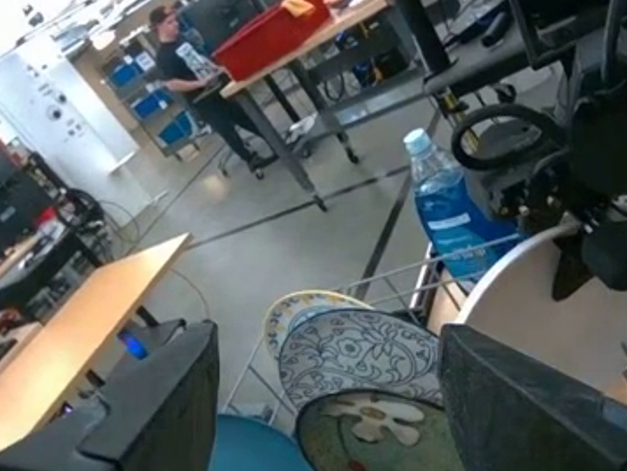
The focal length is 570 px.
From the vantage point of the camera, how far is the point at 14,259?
2.802 metres

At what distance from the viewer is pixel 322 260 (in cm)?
312.6

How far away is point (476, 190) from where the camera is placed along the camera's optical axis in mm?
409

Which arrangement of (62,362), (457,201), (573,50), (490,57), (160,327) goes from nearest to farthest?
1. (573,50)
2. (457,201)
3. (490,57)
4. (62,362)
5. (160,327)

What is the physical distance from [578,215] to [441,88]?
0.929 meters

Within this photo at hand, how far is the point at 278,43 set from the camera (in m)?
2.917

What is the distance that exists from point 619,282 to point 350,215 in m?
3.022

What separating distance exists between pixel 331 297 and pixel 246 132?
13.821 feet

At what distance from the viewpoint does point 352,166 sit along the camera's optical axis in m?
3.960

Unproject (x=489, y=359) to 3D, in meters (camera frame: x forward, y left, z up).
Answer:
(0.089, -0.027, -0.019)

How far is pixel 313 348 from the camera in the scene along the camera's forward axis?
613 mm

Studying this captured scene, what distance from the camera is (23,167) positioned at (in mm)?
2884

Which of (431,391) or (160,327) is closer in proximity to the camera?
(431,391)

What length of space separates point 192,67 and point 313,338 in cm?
406.5

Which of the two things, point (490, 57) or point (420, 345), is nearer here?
point (420, 345)

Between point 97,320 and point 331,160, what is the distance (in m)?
2.521

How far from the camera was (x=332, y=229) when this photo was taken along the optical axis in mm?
3371

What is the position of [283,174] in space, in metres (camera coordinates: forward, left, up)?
(4.562, 0.245, 0.481)

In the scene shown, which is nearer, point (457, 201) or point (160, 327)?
point (457, 201)

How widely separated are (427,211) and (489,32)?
651 millimetres

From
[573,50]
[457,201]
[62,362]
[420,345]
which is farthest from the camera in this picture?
[62,362]

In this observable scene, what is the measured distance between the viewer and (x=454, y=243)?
0.771 metres

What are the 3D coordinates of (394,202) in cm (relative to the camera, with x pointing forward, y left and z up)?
(319.8, -44.2, 17.8)
